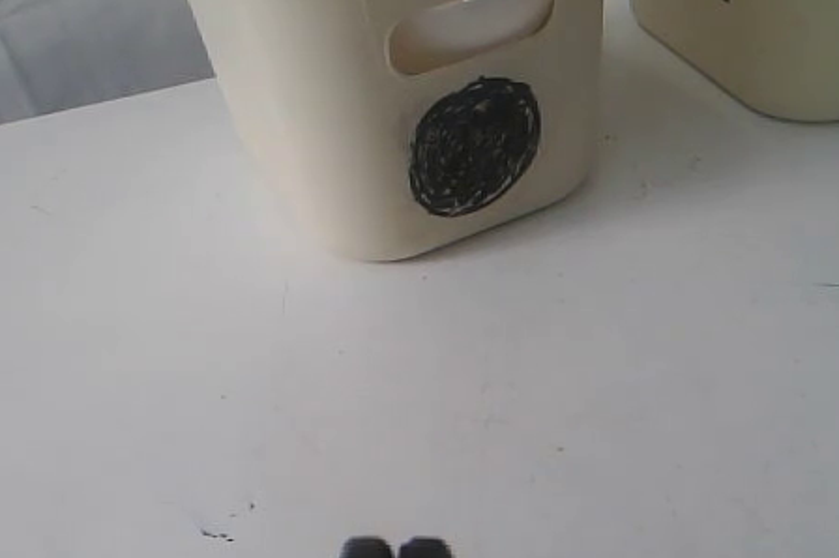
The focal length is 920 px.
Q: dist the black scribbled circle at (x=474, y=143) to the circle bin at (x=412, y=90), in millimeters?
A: I'd say 44 millimeters.
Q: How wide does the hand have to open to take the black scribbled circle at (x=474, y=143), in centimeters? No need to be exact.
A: It measures about 7 centimeters.
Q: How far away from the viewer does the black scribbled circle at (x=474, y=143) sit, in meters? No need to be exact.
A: It's 0.42 meters away.
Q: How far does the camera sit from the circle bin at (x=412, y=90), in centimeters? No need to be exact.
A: The camera is 39 centimeters from the circle bin at (x=412, y=90).
